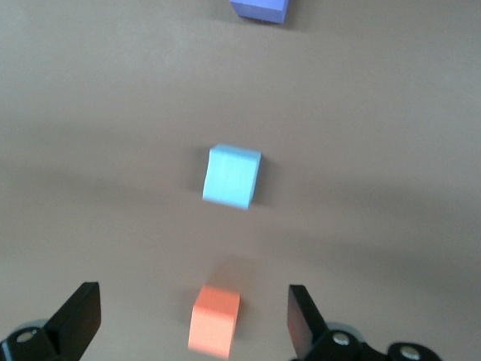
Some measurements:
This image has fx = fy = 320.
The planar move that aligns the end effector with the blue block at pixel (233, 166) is 3.2 centimeters to the right and 4.4 centimeters up.
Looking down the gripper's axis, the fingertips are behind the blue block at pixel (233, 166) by 23.0 centimeters.
